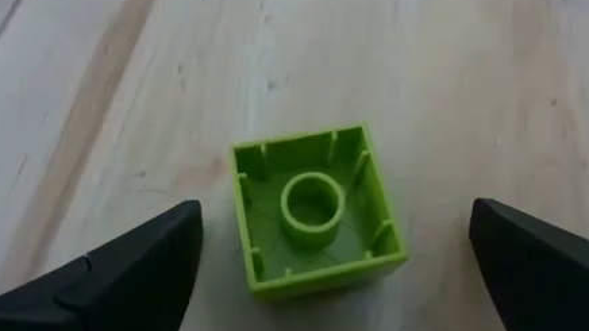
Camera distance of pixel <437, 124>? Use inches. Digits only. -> 4.9
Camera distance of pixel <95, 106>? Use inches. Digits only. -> 4.9
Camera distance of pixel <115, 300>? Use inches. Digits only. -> 2.7
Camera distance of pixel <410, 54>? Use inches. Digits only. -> 5.3
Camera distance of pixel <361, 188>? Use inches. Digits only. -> 4.0
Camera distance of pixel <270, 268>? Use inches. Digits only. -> 3.9
